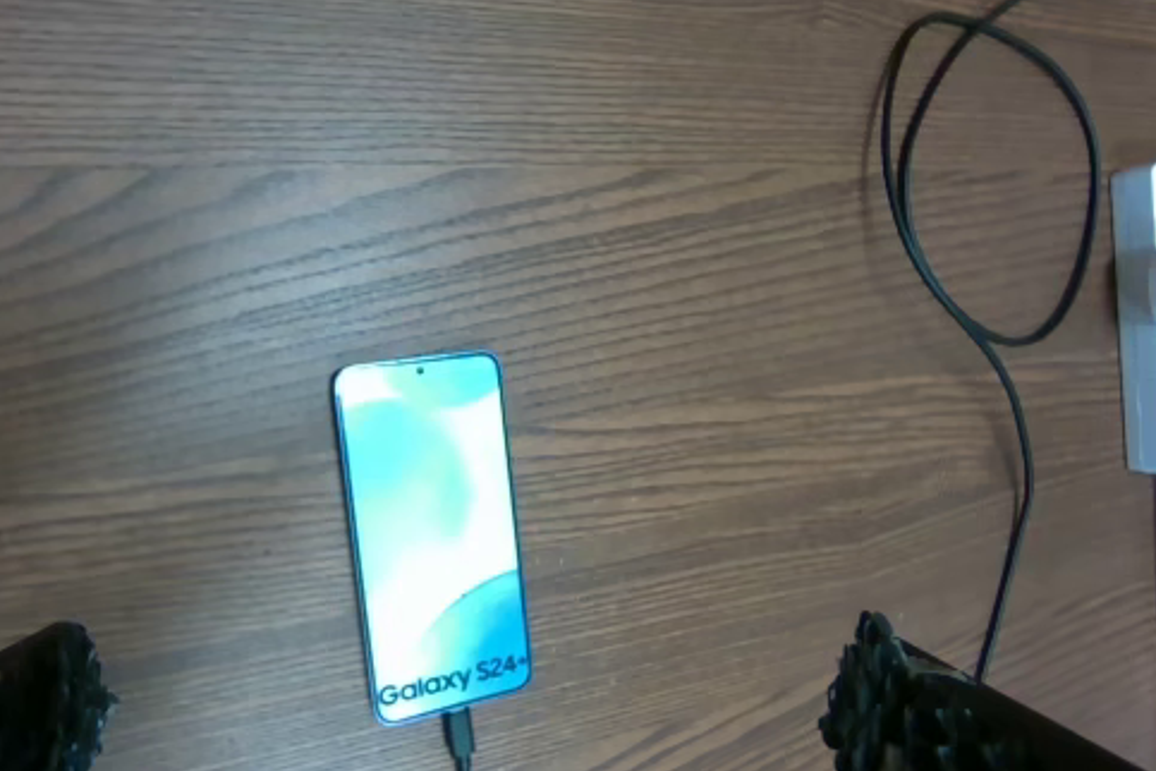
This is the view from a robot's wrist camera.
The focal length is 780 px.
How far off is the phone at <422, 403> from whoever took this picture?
In camera coordinates, the phone at <422, 403> has a depth of 0.338 meters.
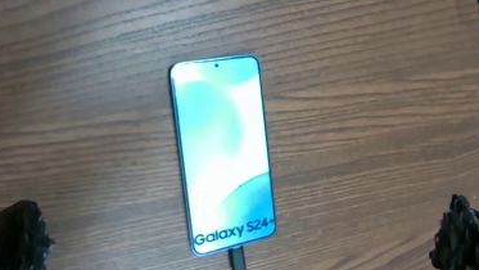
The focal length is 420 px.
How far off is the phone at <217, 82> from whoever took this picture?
In camera coordinates, the phone at <217, 82> has a depth of 0.338 meters.
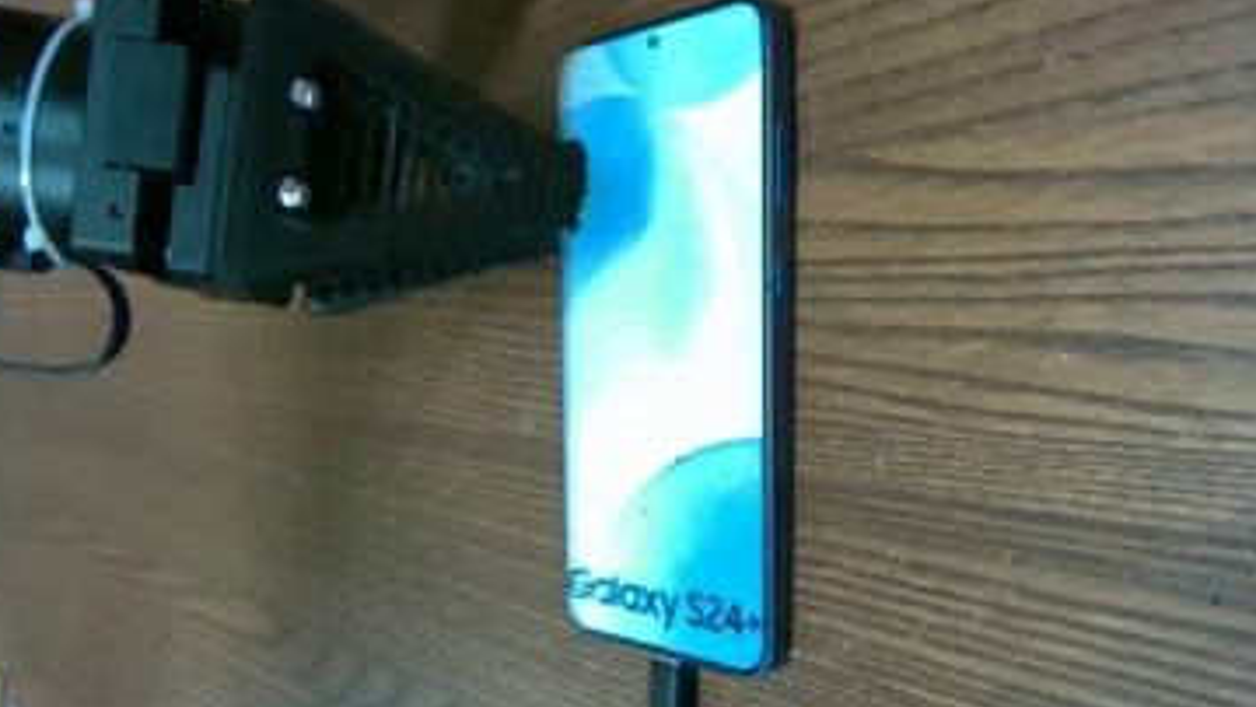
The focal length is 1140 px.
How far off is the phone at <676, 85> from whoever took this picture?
In camera coordinates, the phone at <676, 85> has a depth of 0.274 meters.
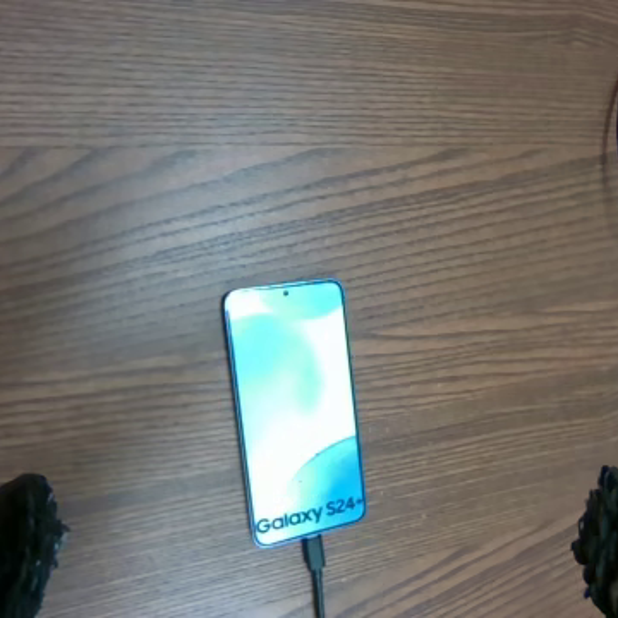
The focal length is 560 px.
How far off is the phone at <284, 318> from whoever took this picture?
In camera coordinates, the phone at <284, 318> has a depth of 0.338 meters.
